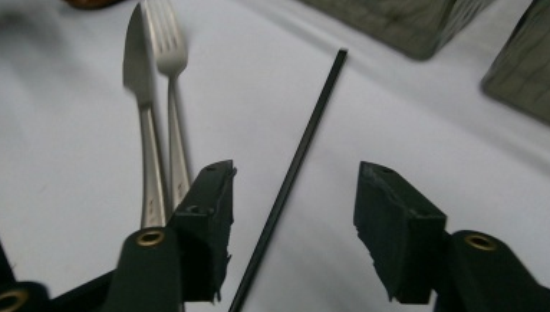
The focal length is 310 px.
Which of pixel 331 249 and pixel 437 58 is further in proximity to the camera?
pixel 437 58

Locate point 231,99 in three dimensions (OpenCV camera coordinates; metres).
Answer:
(-0.029, -0.037, 0.206)

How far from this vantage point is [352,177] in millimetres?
167

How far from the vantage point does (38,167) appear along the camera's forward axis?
0.637 ft

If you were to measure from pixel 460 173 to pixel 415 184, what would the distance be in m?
0.023

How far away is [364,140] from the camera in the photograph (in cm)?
17.8

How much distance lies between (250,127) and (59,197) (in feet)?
0.400

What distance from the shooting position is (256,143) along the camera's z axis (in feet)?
0.609

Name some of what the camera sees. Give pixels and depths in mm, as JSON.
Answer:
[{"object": "black chopstick", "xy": [297, 161], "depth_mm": 174}, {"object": "knife", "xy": [138, 97], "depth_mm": 212}]

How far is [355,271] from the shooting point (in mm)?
142

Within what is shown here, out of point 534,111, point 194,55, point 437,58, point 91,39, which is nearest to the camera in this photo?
point 534,111

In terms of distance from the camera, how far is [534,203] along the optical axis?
14.9cm

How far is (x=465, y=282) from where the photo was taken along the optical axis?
59 mm

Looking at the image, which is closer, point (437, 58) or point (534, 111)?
point (534, 111)

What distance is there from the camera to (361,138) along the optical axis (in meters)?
0.179

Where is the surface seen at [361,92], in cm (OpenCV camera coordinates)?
(5.3, -3.9, 19.7)

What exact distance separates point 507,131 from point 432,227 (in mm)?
138

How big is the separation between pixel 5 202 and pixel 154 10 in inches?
7.43
